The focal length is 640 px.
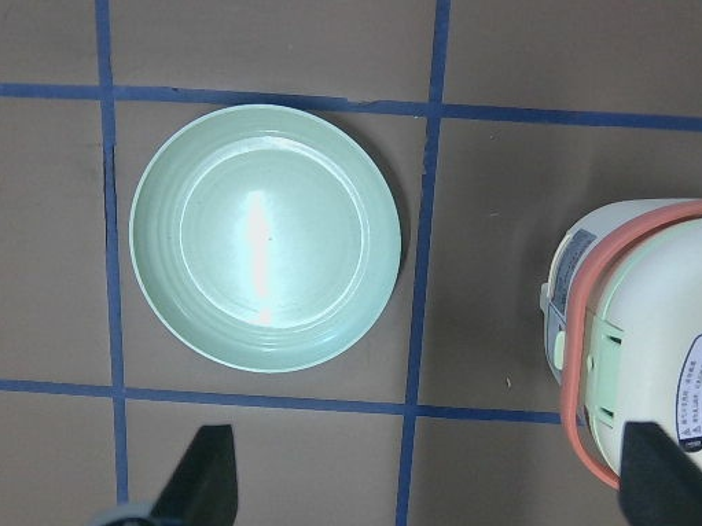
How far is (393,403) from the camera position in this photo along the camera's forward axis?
509 mm

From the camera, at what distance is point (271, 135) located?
480 mm

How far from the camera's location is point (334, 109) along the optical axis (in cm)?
47.8

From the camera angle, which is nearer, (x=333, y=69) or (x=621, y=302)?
(x=621, y=302)

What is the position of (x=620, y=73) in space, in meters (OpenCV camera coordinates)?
(0.198, -0.139, 0.464)

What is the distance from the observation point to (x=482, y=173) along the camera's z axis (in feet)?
1.573

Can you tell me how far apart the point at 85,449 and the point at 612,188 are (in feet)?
1.544

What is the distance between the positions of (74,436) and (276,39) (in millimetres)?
357

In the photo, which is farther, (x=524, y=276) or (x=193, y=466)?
(x=524, y=276)

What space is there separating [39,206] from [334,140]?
0.772 ft

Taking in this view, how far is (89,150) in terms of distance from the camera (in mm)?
493

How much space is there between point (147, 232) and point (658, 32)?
0.406 meters

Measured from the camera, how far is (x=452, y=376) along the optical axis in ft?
1.649

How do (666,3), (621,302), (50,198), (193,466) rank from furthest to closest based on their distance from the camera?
(50,198), (666,3), (621,302), (193,466)

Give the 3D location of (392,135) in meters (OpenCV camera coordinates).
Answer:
(0.031, -0.096, 0.478)

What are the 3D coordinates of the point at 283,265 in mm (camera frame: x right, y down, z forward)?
(-52, 2, 495)

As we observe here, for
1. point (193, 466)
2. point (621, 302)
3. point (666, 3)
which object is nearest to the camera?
point (193, 466)

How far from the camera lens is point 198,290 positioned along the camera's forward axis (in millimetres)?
500

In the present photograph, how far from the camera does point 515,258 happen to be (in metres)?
0.487

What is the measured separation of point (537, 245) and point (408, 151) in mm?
122

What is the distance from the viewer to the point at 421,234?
19.22 inches

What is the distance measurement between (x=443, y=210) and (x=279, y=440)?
8.99 inches

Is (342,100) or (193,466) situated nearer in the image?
(193,466)
